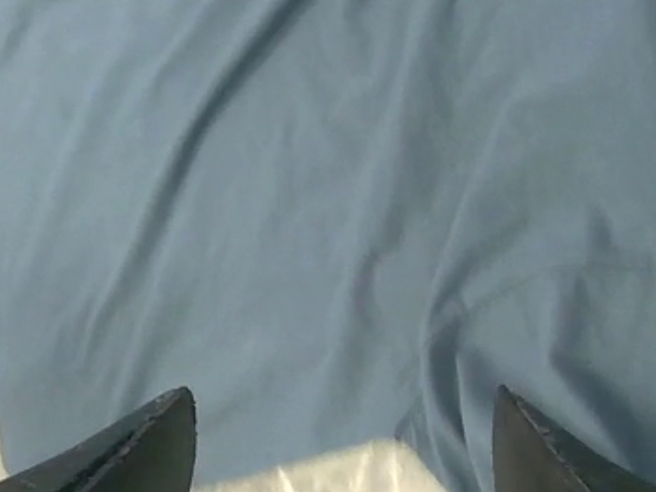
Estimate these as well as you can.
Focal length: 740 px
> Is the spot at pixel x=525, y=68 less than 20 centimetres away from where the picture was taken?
no
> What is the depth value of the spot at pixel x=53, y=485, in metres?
It's 0.093 metres away.
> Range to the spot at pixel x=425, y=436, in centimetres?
It's 36.1 centimetres away.
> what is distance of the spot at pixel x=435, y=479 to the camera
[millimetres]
The camera is 358 millimetres from the spot at pixel x=435, y=479.
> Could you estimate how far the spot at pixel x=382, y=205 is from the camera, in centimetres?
Approximately 37.5 centimetres.
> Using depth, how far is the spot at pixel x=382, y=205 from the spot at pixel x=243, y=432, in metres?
Estimated: 0.167 metres.
